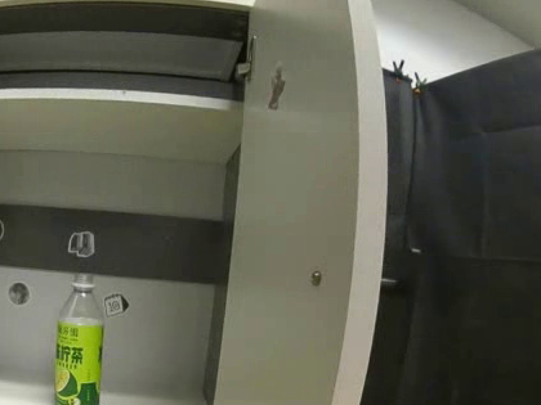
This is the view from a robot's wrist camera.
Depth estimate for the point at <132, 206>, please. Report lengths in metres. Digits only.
0.675
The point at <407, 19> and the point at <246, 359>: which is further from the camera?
point at <407, 19>
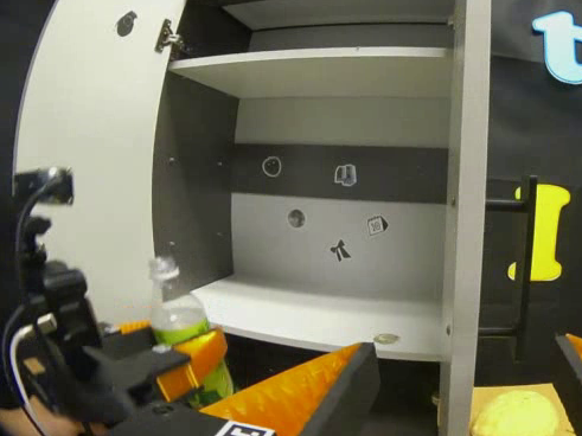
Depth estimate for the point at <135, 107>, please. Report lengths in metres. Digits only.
0.534
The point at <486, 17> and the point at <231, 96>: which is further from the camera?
point at <231, 96>
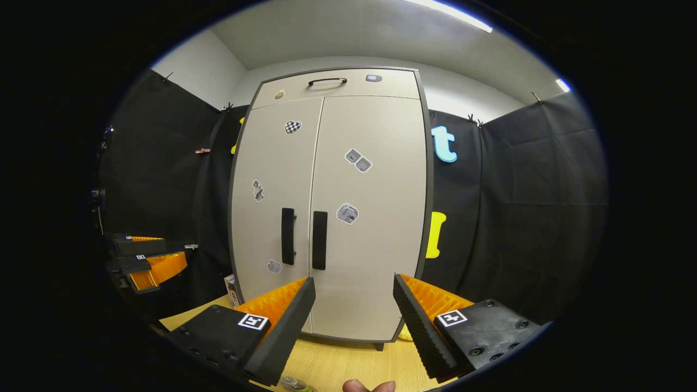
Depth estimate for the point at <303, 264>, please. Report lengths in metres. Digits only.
0.376
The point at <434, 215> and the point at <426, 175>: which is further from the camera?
point at <434, 215>
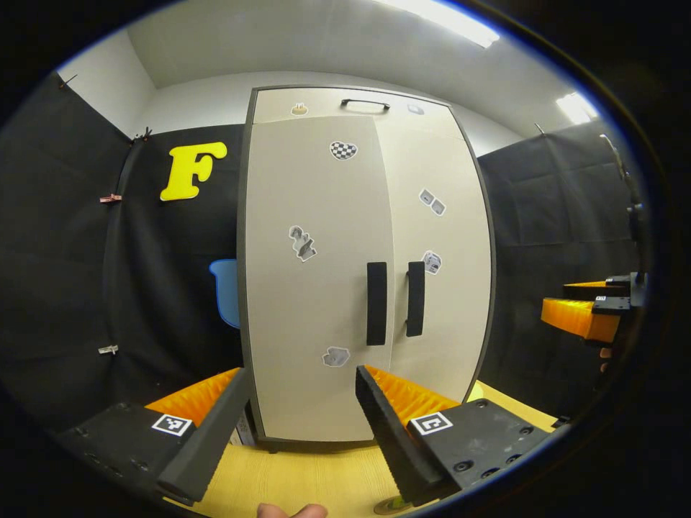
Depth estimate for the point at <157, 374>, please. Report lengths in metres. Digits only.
0.624
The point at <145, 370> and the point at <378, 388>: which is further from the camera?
point at <145, 370>
